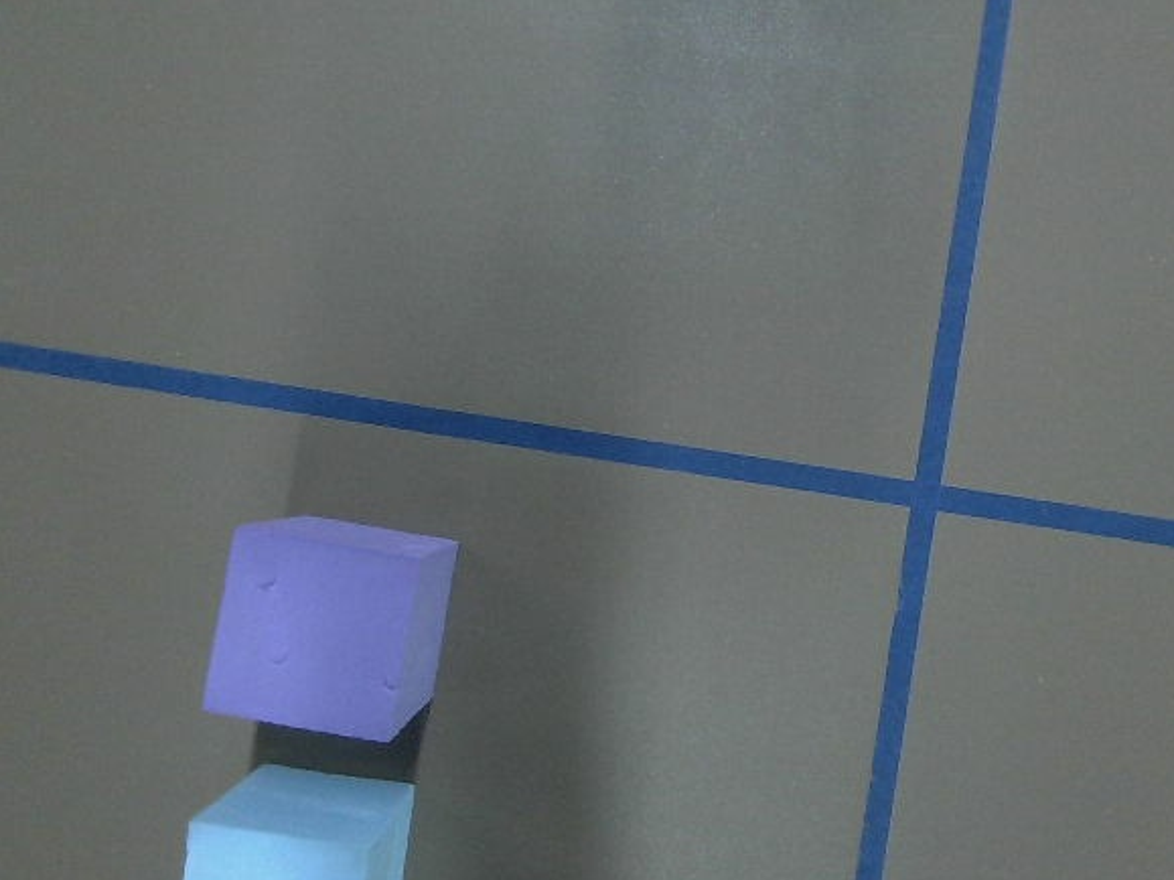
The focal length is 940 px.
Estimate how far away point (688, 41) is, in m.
0.367
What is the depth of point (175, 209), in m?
0.366
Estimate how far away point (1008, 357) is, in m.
0.364
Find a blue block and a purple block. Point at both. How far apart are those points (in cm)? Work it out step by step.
Blue block: pixel (292, 868), depth ≈ 30.0 cm
Purple block: pixel (325, 625), depth ≈ 30.2 cm
Offset across the image ≈ 7.9 cm
Depth offset = 30.2 - 30.0 = 0.2 cm
Straight-line distance = sqrt(offset across the image^2 + depth offset^2) = sqrt(7.9^2 + 0.2^2) = 7.9 cm
